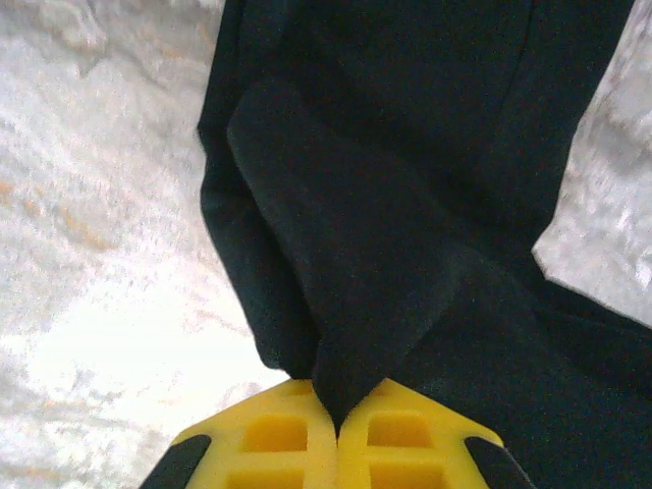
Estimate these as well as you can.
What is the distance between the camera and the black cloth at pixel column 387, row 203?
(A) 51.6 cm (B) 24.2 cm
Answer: (B)
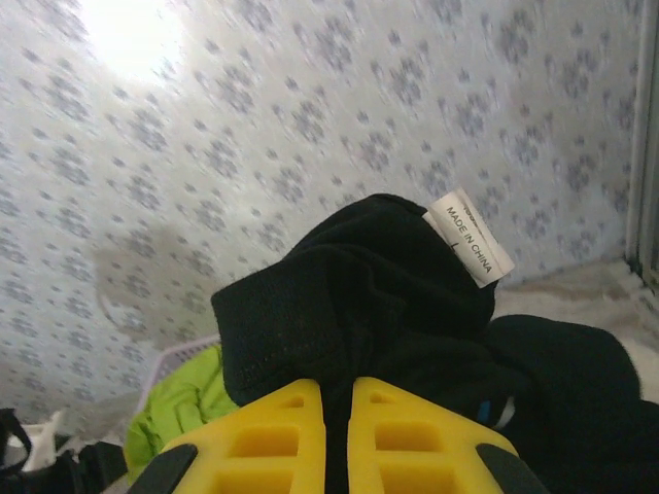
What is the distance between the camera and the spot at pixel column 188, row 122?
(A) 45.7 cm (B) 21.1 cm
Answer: (A)
